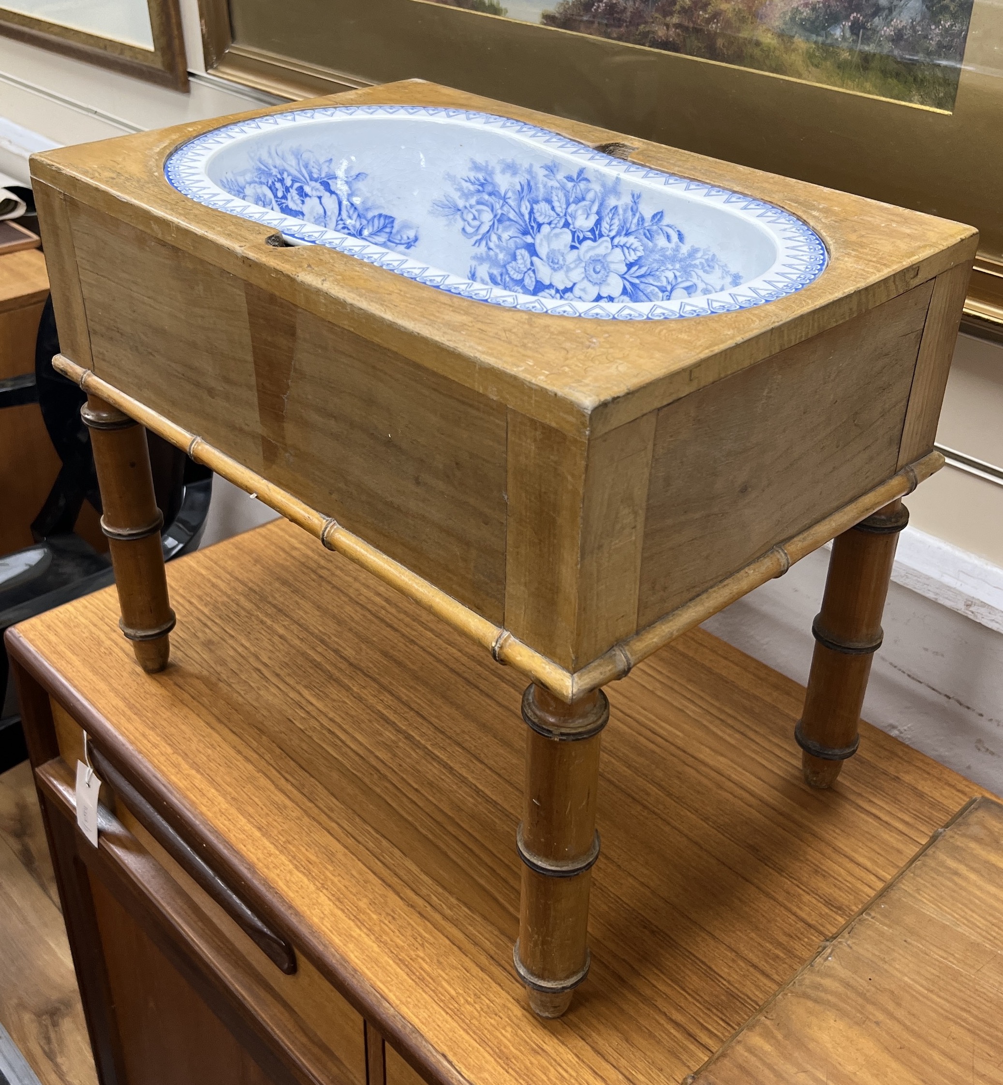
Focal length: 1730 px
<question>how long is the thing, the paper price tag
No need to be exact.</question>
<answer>6 centimetres.</answer>
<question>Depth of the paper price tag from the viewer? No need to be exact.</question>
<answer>Its depth is about 120 centimetres.</answer>
